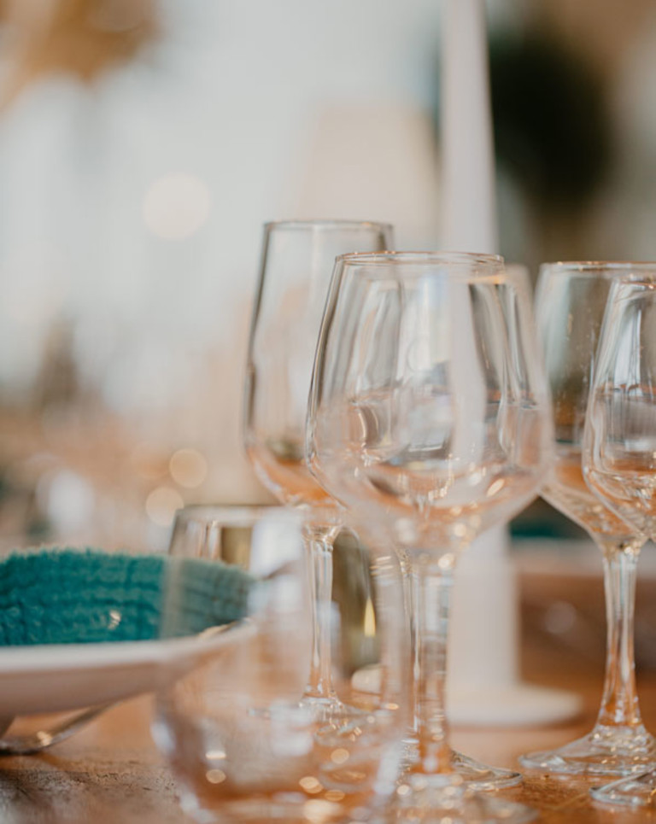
the short tumbler glass seen at (266,678), width
Answer:
I'd say 3.2in.
the wine glass stem seen at (430,658), width
Answer:
I'd say 0.5in.
the wine glass seen at (430,453), width
Answer:
I'd say 3.3in.
Farther one, the tall drinking glass seen at (289,388) or the short tumbler glass seen at (266,678)?
Answer:
The tall drinking glass lies farther out.
How far is the wine glass seen at (430,453) from me, looking through this camera?
Answer:
The camera is 26.1in from the wine glass seen at (430,453).
What depth would a depth sensor at the camera report for the wine glass stem seen at (430,658)?
Answer:
Depth: 26.6in.
